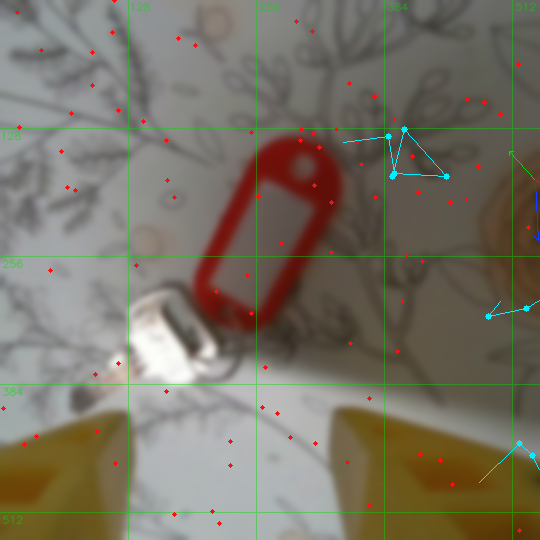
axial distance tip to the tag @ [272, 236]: 3.2 centimeters.
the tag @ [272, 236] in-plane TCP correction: Right by 1.0 centimeters, then up by 2.9 centimeters.
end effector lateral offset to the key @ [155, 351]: Left by 2.0 centimeters.
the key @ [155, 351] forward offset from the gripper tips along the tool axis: 3.2 centimeters.
